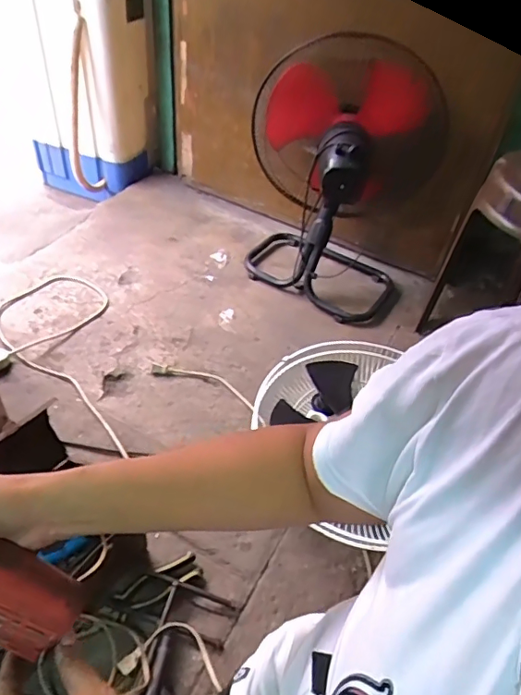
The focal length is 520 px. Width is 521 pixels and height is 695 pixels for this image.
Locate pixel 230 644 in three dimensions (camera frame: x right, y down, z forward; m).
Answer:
(-0.044, 0.431, 0.750)

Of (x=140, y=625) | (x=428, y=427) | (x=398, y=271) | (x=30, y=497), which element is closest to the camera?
(x=428, y=427)

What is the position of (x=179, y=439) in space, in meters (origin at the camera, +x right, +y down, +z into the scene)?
(-0.157, 0.179, 1.005)

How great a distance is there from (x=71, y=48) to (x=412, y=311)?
1.114 meters

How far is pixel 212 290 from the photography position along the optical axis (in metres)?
1.344

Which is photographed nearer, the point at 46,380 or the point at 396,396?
the point at 396,396

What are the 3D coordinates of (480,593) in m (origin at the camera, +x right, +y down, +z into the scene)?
(0.089, 0.099, 0.209)

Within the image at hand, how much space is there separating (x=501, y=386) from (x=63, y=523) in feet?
1.007

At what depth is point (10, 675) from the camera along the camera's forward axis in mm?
345

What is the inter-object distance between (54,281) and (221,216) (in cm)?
54.0

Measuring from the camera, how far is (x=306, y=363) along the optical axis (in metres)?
1.069

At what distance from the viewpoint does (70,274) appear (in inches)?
51.66

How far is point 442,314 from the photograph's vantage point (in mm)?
1369

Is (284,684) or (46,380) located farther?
(46,380)

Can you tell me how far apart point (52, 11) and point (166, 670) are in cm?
143.0

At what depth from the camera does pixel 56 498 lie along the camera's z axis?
1.202 ft

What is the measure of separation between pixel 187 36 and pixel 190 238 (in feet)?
1.620

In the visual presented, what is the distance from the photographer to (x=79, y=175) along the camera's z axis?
1564 millimetres

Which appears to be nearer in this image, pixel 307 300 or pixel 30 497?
pixel 30 497

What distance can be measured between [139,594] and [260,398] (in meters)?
0.402

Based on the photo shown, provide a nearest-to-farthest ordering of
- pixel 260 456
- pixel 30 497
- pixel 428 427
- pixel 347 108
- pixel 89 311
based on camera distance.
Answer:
pixel 428 427 < pixel 30 497 < pixel 260 456 < pixel 347 108 < pixel 89 311

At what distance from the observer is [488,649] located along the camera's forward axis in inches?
7.90

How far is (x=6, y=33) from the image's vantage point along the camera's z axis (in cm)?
139.9
